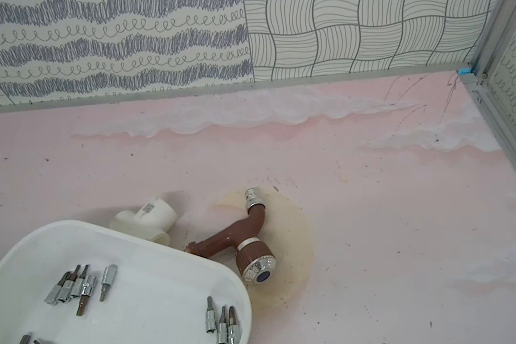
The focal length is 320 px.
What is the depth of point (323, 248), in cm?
36.8
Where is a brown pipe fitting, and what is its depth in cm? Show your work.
Position in the image: (257, 262)
Edges: (226, 227), (270, 275)
Span in pixels = √((270 − 226)² + (275 − 227)²) = 65 px
Physical span ≈ 7.1 cm
Distance from the camera = focal length × physical span ÷ span in pixels = 320 × 7.1 ÷ 65 = 35.0 cm
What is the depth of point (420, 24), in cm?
51.2
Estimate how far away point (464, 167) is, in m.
0.42
